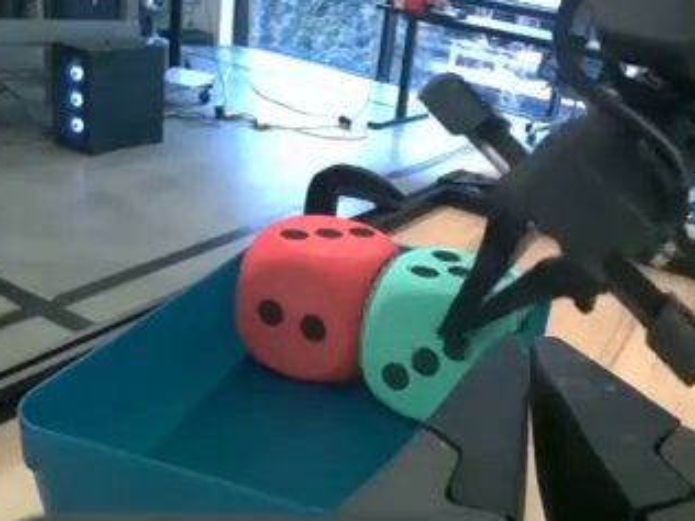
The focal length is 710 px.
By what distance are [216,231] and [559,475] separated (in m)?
2.865

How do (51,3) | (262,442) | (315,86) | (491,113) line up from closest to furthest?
(491,113) < (262,442) < (51,3) < (315,86)

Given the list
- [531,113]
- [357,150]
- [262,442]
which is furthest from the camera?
[531,113]

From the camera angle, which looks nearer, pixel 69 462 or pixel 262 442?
pixel 69 462

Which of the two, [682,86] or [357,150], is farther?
[357,150]

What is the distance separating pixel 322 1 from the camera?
490.0cm

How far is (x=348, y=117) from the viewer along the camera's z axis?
465.9cm

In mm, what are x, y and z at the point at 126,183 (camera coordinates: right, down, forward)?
(-937, -338, 3282)

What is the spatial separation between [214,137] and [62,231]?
151.6 cm

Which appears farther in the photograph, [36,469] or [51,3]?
[51,3]

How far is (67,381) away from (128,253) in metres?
2.391

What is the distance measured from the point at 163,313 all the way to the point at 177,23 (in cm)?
472.1

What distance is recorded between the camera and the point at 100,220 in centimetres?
286.4

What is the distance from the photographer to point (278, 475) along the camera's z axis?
1.185 ft

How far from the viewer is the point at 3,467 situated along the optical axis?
35.5 cm

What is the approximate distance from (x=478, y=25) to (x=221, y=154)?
1.811 metres

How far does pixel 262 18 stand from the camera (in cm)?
516.0

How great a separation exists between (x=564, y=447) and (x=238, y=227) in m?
2.906

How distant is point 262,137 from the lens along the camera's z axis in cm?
423.7

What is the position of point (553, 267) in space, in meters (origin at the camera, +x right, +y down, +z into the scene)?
(0.094, 0.003, 0.316)

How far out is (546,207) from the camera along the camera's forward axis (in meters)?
0.273

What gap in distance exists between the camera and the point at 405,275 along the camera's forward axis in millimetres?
398

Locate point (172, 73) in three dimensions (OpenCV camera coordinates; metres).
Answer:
(-1.125, -1.238, 4.914)
